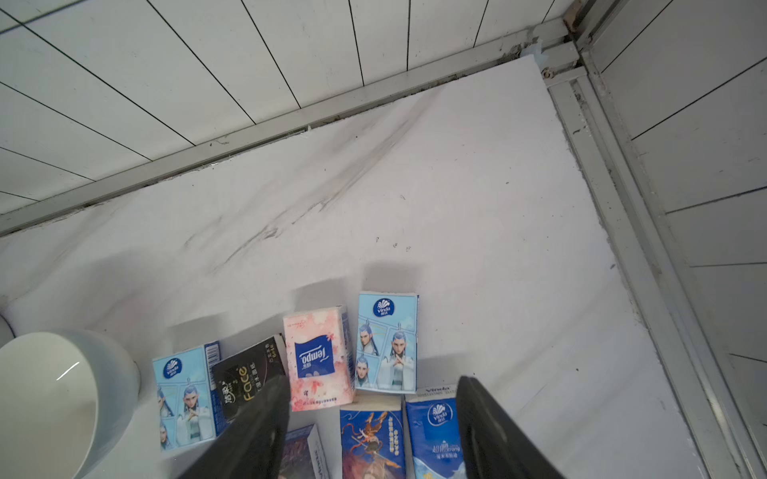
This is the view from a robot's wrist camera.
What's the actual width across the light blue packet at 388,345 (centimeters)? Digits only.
4.9
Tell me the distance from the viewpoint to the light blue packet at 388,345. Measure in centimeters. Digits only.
22.0
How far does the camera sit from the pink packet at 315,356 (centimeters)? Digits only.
22.5
